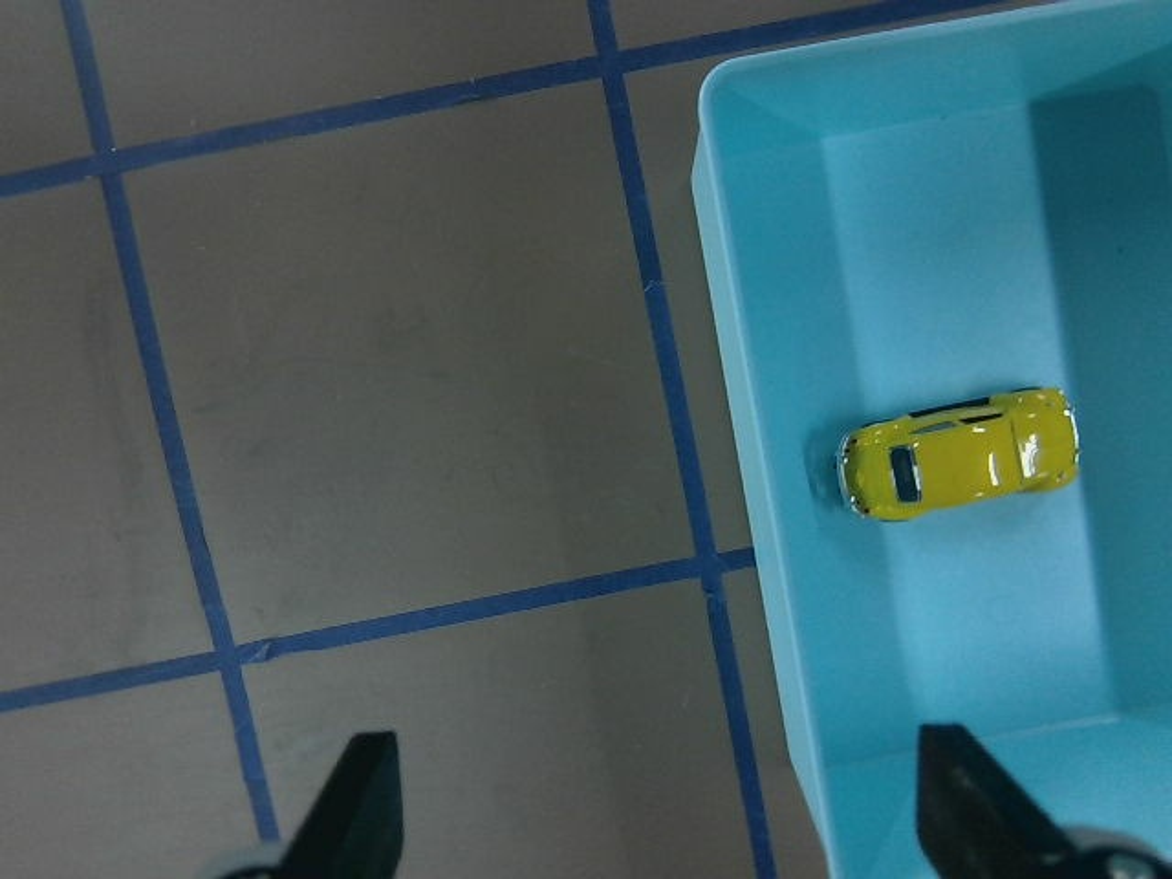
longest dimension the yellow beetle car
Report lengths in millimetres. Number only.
106
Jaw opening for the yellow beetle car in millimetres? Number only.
45
